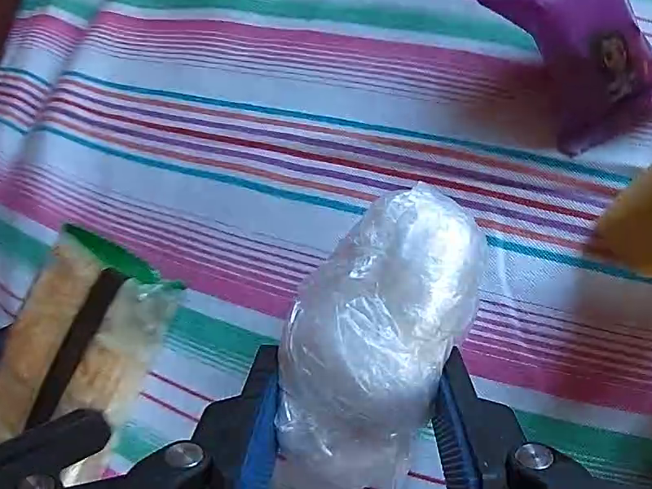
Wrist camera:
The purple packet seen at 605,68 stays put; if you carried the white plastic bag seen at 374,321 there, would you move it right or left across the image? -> right
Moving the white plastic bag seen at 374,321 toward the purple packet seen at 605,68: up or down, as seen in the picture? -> up
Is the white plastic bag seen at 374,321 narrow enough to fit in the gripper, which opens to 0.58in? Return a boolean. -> false
